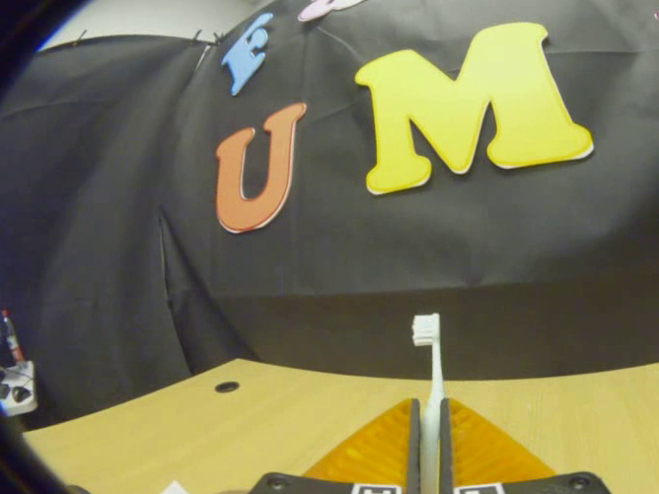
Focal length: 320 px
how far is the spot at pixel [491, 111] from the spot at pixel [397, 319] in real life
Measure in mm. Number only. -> 377
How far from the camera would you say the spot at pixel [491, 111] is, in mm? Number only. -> 370
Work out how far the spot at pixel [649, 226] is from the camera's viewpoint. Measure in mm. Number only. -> 227
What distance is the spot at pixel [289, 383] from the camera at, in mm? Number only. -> 530
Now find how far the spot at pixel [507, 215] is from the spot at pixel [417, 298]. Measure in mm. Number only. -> 181
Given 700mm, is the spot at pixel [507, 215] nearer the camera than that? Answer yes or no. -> yes
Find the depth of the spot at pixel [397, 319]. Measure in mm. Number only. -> 451
